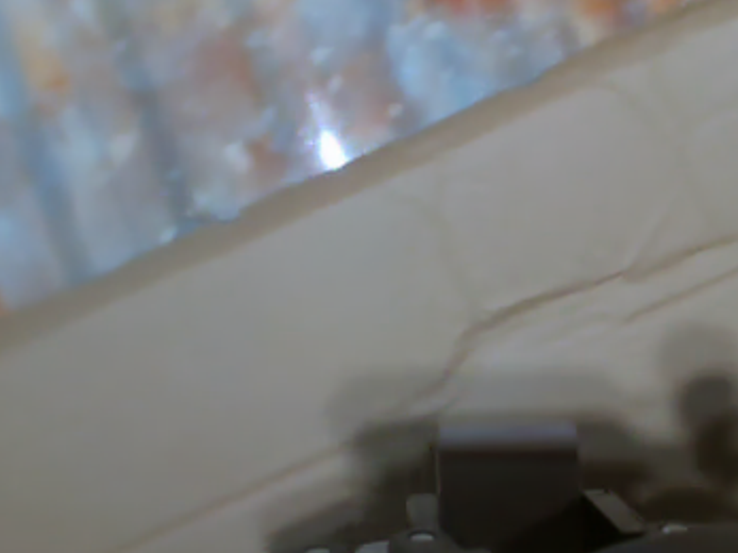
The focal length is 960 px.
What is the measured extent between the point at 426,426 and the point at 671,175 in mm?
128

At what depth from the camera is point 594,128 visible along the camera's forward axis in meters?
0.353

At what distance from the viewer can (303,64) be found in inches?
14.23

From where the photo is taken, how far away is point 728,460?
1.155 ft

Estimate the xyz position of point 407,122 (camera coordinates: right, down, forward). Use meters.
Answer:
(0.014, -0.058, 0.361)

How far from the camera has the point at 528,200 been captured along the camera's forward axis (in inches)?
13.89

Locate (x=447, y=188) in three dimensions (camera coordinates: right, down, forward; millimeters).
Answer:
(29, -32, 352)

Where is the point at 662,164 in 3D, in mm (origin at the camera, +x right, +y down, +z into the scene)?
(107, -41, 353)

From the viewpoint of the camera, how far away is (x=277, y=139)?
0.360m

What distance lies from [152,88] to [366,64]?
8.1 cm

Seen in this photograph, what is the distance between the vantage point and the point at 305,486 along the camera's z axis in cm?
35.0

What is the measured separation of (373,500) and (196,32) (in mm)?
186

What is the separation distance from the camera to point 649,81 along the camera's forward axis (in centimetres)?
35.3

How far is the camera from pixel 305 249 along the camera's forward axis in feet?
1.152

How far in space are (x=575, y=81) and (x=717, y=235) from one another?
7.6 centimetres

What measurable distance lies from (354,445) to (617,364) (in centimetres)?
10.1

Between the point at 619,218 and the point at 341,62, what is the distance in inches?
4.64

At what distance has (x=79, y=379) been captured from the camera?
1.145ft
